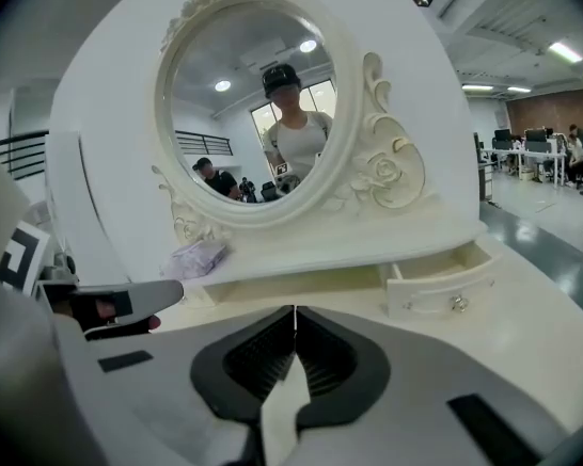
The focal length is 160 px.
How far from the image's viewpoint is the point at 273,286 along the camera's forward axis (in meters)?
0.380

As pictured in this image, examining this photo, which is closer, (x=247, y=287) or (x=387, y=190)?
(x=387, y=190)

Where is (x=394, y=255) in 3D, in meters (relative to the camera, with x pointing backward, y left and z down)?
(-0.193, -0.138, 0.031)

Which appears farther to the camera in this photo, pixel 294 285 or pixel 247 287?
pixel 247 287

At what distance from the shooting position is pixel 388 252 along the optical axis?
0.655ft

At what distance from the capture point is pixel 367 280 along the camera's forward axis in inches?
11.33

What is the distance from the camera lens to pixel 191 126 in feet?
12.618

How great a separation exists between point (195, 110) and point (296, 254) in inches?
242.94

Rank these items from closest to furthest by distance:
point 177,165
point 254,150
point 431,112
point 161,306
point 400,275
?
1. point 161,306
2. point 400,275
3. point 431,112
4. point 177,165
5. point 254,150

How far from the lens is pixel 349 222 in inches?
12.57

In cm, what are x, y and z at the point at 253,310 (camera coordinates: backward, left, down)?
(-32.1, 8.0, 16.5)

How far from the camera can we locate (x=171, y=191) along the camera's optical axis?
15.41 inches

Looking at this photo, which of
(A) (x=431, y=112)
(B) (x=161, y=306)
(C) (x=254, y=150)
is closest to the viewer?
(B) (x=161, y=306)

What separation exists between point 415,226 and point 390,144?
15.6 cm

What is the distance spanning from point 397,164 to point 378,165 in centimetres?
3.6

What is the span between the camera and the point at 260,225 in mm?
356

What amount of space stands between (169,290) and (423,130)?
18.84 inches

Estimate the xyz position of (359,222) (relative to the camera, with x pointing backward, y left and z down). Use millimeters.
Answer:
(-313, -139, -21)

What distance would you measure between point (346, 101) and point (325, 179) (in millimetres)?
148

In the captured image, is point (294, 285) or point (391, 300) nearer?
point (391, 300)

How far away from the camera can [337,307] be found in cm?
25.9

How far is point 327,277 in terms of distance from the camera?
341 mm

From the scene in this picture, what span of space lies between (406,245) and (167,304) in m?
0.297
